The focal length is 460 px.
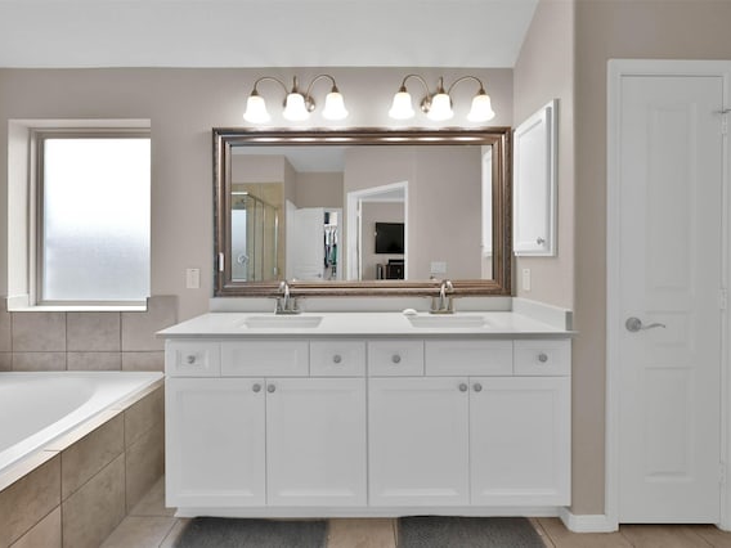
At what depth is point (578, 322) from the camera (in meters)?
1.93

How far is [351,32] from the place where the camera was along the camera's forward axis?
2.38 metres

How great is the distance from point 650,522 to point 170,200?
2767 millimetres

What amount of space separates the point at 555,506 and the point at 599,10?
6.84ft

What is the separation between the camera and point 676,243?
1.93 metres

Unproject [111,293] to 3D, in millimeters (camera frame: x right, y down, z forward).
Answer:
(-1516, 119, 2768)

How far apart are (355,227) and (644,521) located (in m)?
1.89

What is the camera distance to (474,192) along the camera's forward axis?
2580 mm

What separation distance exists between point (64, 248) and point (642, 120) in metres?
3.10

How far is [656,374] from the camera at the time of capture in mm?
1936

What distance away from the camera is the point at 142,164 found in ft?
8.94

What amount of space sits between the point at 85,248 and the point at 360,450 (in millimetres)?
2053

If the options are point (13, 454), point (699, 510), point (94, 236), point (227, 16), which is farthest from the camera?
point (94, 236)

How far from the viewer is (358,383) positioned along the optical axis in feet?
6.37

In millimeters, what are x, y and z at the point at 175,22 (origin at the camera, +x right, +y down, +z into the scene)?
(-954, -1264, 2331)

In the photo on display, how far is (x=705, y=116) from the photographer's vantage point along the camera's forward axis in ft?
6.31

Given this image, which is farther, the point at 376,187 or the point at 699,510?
the point at 376,187

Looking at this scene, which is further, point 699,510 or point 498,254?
point 498,254

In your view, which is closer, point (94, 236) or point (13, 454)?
point (13, 454)

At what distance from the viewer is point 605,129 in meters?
1.92

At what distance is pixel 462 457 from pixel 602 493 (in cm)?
60

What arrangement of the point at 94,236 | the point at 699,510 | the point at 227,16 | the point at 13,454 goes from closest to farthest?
the point at 13,454 < the point at 699,510 < the point at 227,16 < the point at 94,236

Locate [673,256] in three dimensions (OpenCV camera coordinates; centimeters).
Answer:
(129, -7, 194)
